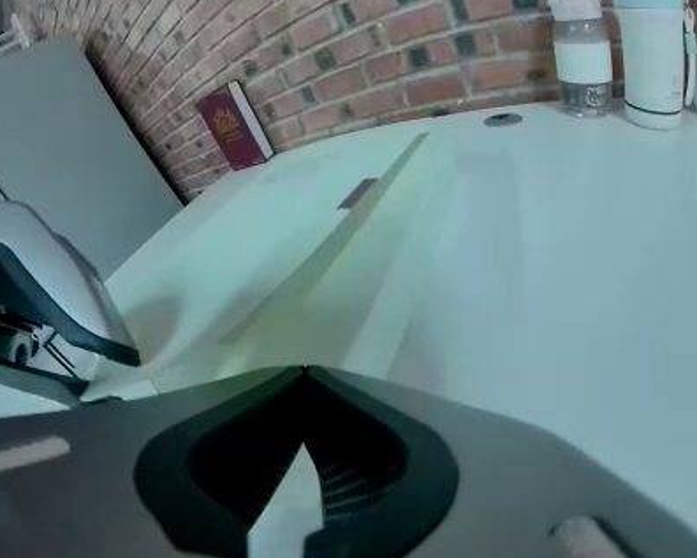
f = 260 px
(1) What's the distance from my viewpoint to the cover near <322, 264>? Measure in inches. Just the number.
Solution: 10.0
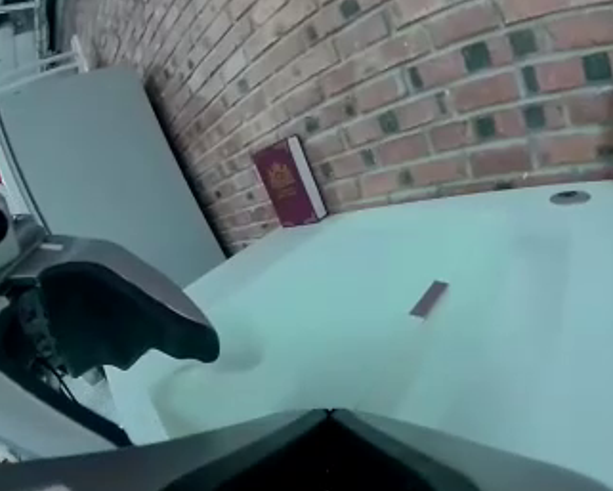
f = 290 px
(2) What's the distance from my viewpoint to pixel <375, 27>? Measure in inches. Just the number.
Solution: 17.6
